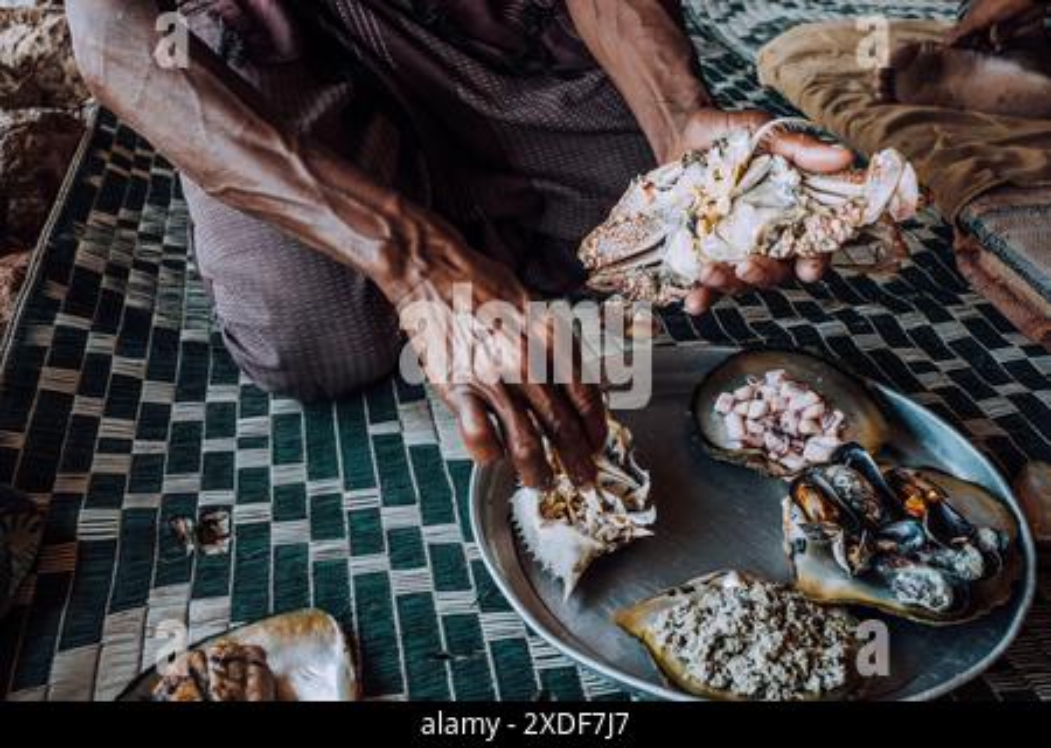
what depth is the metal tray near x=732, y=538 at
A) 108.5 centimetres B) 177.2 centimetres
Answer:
A)
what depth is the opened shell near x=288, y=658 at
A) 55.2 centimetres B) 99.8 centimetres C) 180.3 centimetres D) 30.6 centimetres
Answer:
B)
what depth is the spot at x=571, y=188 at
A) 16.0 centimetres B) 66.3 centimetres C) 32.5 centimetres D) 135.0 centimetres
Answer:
D)
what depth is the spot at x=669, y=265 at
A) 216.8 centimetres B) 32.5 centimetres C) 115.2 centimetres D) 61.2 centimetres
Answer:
C)
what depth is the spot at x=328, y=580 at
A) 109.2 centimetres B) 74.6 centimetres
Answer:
A)
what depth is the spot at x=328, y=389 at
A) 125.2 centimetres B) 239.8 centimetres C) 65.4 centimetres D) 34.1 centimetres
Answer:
A)
